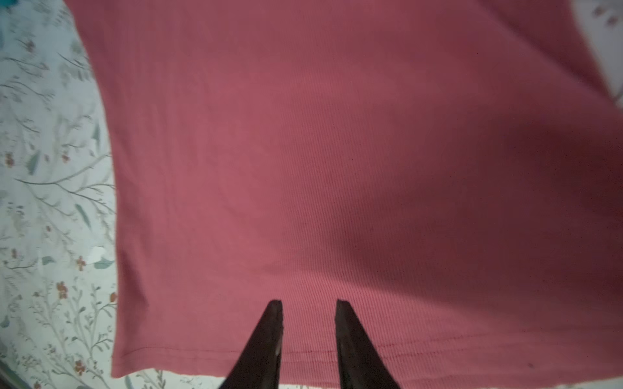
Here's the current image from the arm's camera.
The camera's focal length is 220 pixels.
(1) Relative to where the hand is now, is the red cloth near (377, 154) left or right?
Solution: right
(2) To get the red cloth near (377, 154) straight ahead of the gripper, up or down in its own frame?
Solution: up
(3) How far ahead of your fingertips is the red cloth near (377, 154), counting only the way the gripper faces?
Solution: 6.1 cm
